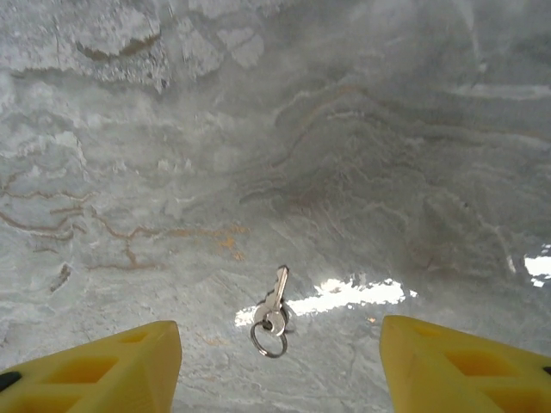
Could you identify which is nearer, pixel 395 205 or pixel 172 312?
pixel 395 205

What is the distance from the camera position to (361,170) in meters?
0.11

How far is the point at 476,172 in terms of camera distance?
0.319 feet

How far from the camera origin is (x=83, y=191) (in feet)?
0.50

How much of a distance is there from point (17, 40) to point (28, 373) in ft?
0.47

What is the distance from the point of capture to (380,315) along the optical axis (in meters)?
0.12

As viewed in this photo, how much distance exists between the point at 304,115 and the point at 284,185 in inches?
0.97

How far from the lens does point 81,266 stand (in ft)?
0.54

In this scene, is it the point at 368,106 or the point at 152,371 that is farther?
the point at 368,106

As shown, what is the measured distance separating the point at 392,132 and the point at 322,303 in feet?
0.21

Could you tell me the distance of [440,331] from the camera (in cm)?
7.9

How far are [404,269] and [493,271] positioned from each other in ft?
0.09

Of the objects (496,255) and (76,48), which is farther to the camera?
(76,48)

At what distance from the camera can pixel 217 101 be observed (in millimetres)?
118

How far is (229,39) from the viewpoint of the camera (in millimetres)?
111

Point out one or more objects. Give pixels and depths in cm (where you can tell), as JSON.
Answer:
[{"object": "key", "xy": [274, 303], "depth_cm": 13.2}, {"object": "ring", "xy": [269, 342]}]

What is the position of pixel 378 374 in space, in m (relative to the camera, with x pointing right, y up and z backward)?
(0.038, -0.063, -0.125)

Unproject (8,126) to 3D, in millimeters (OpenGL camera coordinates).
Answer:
(-126, 38, -157)
